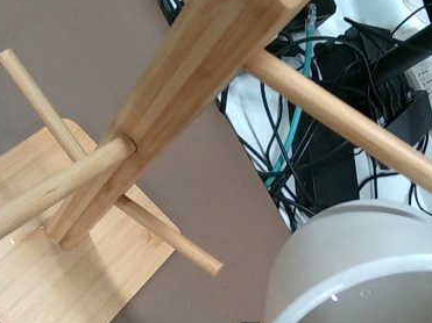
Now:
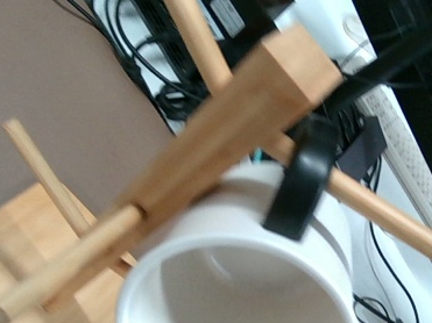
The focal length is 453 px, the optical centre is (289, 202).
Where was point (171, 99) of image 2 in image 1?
hidden
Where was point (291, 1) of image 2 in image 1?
out of view
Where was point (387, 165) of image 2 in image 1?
out of view
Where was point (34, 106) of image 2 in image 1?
[77, 52]
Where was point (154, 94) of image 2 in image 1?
hidden
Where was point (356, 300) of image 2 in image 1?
hidden
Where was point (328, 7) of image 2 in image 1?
out of view
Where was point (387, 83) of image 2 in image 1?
out of view
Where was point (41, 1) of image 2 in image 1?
out of view
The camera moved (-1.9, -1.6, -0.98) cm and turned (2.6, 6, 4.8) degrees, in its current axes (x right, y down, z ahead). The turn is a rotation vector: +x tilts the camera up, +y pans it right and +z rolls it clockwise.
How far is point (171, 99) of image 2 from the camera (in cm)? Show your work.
Same point in image 1: hidden, so can't triangulate
Depth by eye ≈ 55.7 cm
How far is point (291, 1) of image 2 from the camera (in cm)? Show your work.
Same point in image 1: out of view, so can't triangulate
Depth by eye ≈ 62.6 cm
